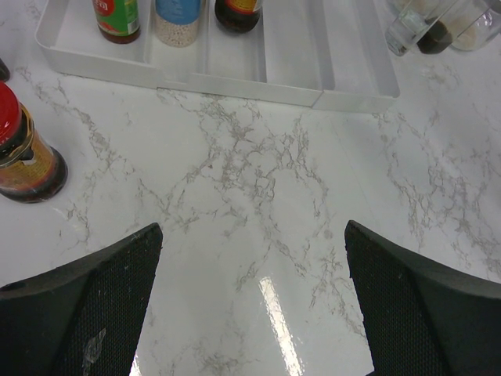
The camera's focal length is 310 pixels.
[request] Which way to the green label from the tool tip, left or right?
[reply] left
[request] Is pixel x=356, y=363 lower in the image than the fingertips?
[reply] yes
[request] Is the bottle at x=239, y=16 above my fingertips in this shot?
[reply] yes
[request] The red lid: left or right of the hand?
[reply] left
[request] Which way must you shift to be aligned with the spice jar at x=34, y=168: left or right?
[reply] left
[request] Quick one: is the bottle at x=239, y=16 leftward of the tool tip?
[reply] yes
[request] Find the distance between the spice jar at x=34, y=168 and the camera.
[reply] 27.2 cm
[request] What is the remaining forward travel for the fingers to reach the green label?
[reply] 32.0 cm
